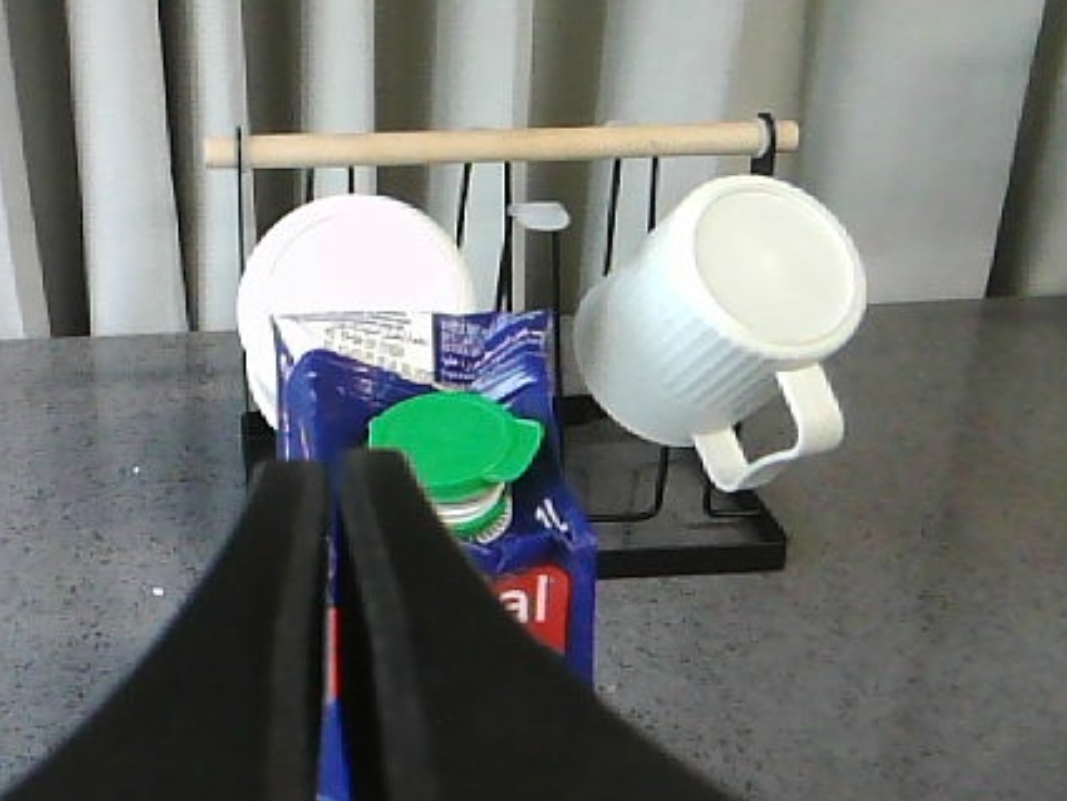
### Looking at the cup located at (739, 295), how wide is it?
0.113 m.

